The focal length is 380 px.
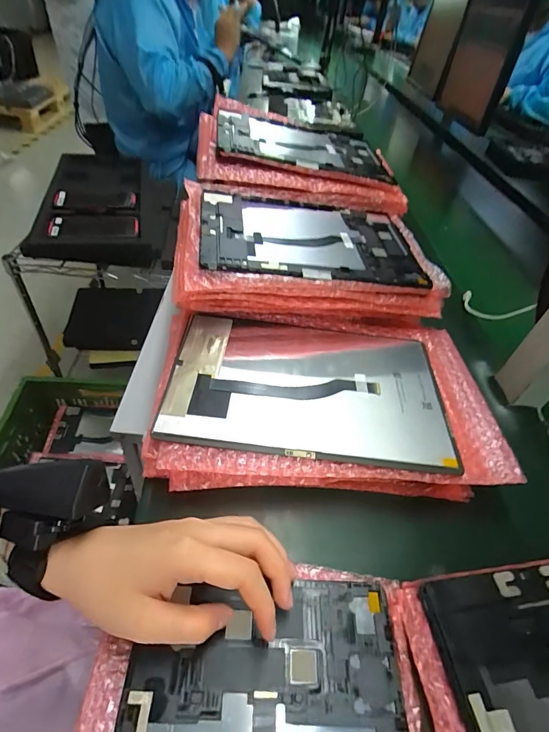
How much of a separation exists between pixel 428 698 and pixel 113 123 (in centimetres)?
145.5

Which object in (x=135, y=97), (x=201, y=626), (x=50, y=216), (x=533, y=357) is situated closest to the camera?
(x=201, y=626)

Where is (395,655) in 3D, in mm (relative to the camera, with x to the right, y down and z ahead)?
(77, 183, 242)

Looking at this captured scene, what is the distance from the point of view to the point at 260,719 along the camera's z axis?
0.711 feet

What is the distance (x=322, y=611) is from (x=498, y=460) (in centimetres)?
18.4

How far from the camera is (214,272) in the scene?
364 millimetres

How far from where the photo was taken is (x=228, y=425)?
1.024ft

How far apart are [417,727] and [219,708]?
0.12 metres

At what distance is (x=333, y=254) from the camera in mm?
421

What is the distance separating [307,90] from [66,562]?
1.34 m

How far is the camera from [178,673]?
0.23 meters

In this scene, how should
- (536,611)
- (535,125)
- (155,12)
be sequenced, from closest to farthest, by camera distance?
(536,611) → (155,12) → (535,125)

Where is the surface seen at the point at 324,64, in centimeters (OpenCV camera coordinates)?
(17.3, -104.4, 132.3)

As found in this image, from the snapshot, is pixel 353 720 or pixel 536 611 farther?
pixel 536 611

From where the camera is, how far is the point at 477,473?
12.02 inches

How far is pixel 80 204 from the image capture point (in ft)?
2.63

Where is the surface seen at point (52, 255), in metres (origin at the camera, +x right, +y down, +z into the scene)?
(-0.446, -0.222, 0.768)

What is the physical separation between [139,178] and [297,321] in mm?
716

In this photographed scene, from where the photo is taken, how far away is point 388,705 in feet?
0.73

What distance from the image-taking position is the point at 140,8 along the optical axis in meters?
0.85

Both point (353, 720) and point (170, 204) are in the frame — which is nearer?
point (353, 720)

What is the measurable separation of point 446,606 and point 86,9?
175.4 cm

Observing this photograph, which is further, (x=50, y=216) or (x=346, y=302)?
(x=50, y=216)
